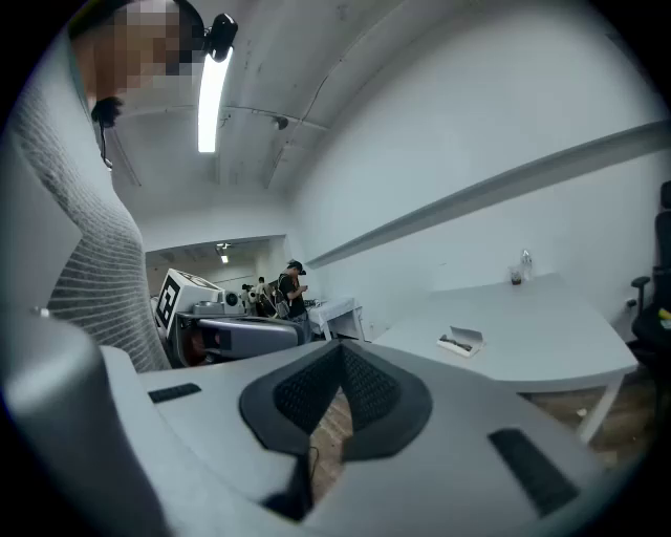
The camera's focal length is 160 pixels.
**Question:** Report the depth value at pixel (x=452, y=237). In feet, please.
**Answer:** 3.6

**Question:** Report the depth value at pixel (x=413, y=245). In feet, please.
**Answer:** 4.5

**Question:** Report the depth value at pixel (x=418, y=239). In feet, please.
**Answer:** 4.4

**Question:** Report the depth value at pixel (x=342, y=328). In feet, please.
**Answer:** 8.2

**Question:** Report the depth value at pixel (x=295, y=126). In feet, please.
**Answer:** 4.9

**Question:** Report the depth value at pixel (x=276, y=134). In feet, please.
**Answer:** 5.8

